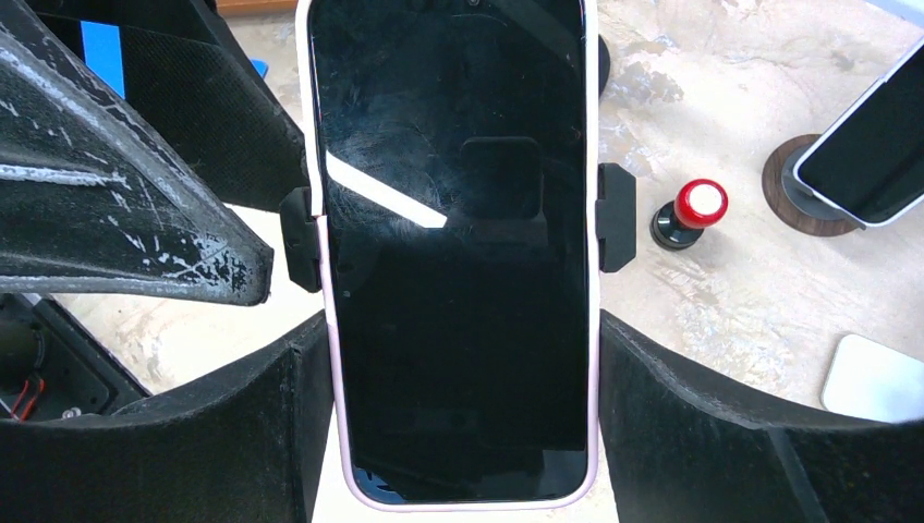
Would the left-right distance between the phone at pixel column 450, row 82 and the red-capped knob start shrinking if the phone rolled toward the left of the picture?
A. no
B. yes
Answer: A
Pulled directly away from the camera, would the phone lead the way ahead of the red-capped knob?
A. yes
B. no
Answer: B
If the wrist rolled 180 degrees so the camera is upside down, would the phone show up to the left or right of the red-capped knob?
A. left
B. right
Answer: B
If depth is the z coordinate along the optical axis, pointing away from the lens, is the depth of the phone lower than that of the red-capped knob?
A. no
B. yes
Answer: B
